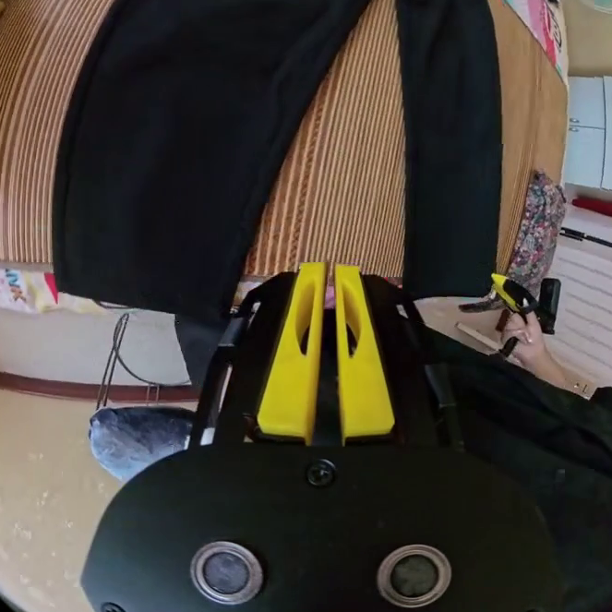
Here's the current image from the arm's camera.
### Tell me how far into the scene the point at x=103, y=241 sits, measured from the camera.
26.8 cm.

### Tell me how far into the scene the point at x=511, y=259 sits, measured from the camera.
66.1 cm.

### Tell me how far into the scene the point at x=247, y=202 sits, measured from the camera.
32.1 cm.

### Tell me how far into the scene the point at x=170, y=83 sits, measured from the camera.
21.4 cm.

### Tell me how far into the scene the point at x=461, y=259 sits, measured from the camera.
50.2 cm.

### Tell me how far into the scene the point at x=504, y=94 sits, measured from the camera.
37.5 cm.

